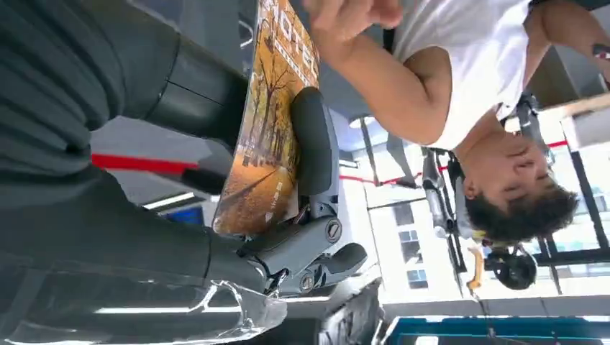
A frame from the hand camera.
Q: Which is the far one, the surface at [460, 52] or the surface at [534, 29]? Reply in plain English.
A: The farther one is the surface at [534, 29].
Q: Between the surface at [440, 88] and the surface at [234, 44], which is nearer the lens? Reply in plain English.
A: The surface at [440, 88], I think.
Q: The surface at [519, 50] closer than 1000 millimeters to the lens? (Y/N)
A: Y.
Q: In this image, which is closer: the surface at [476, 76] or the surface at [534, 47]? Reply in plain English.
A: The surface at [476, 76] is closer.
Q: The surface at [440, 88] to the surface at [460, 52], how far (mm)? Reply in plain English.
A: They're about 83 millimeters apart.
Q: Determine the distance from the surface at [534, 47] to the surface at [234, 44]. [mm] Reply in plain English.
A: approx 990 millimeters
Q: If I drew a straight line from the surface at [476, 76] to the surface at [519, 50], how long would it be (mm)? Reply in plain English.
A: It's about 186 millimeters.
